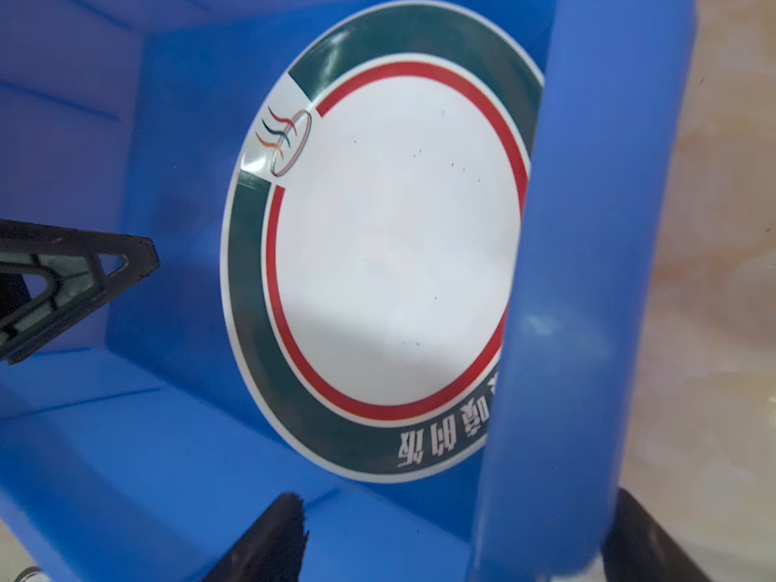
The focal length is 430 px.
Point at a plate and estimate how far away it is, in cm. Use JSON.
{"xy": [374, 210], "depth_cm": 18.2}
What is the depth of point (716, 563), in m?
0.135
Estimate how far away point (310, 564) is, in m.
0.143
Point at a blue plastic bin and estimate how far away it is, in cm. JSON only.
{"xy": [124, 25], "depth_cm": 29.0}
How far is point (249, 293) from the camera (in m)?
0.210
